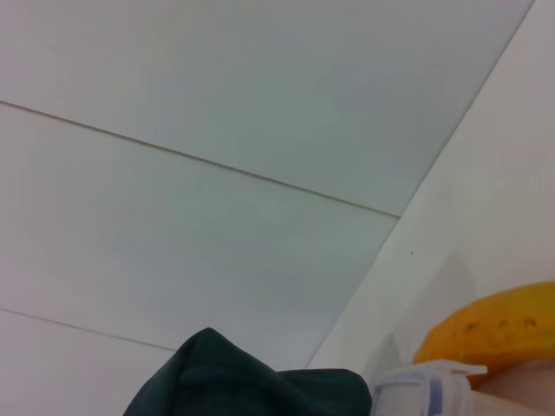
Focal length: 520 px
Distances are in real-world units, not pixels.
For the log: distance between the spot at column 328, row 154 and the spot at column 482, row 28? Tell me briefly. Roughly 0.178 m.
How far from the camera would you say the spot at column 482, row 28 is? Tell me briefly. Looks like 0.428 m.
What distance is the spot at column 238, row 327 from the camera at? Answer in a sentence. It's 0.746 m away.
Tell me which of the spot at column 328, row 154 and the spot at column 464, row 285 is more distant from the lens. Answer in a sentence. The spot at column 328, row 154 is further away.
